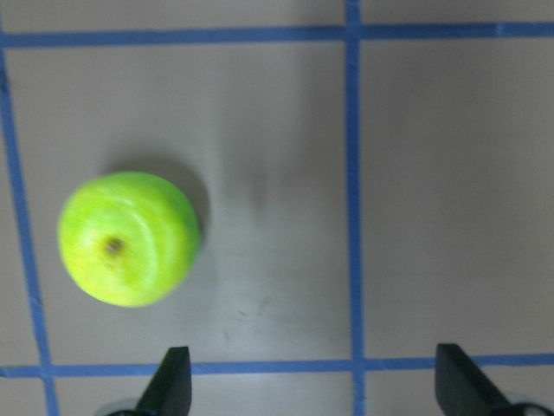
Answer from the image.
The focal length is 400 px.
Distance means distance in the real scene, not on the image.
Please give distance of point column 499, row 360 from point column 368, row 89.
233 millimetres.
In the actual world, point column 230, row 148 is how far from point column 216, row 403?
199 millimetres.
In three-dimensional space, how far apart are point column 104, row 359 and point column 351, row 309?
193 millimetres.
How far does the camera sit from point column 216, row 403?
317 millimetres.
What depth does the camera see point column 104, row 359 at?
309 millimetres.
What's the camera depth reading for point column 499, row 360?
314 millimetres.
Estimate the camera's range to point column 351, row 309.
304 millimetres.
From where this photo was taken, how far away is point column 365, row 129?
280 millimetres.
